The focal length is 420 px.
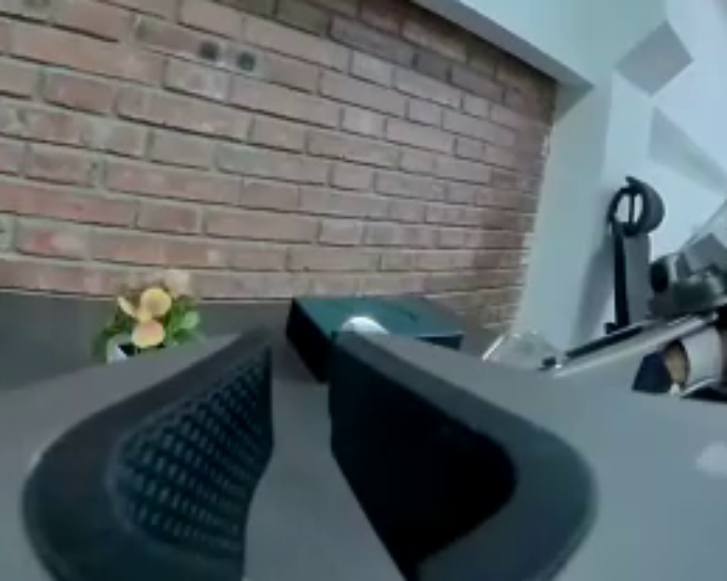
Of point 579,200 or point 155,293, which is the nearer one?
point 155,293

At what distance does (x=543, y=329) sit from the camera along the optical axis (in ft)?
4.606

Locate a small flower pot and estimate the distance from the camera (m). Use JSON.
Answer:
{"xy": [141, 315], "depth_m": 0.410}

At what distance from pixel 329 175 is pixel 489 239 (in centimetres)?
59.9

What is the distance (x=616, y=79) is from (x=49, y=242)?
1498 mm

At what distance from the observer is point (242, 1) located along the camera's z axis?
22.78 inches

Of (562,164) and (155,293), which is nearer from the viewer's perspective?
(155,293)

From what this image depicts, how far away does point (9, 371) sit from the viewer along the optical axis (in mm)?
401

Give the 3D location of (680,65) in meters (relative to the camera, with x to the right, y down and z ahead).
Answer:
(1.129, -0.667, 1.170)

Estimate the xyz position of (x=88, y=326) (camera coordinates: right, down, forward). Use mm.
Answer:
(-383, 74, 552)

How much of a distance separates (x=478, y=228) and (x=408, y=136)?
384 millimetres

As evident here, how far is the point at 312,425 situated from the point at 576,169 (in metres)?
1.142

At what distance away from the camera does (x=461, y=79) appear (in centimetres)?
95.9

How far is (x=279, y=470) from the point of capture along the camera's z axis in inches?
16.99

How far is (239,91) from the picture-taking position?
2.110ft

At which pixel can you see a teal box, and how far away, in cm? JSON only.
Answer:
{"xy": [408, 315], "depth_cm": 74.1}

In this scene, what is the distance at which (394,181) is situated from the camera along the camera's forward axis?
3.048 ft

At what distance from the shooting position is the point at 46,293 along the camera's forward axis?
58.1 cm
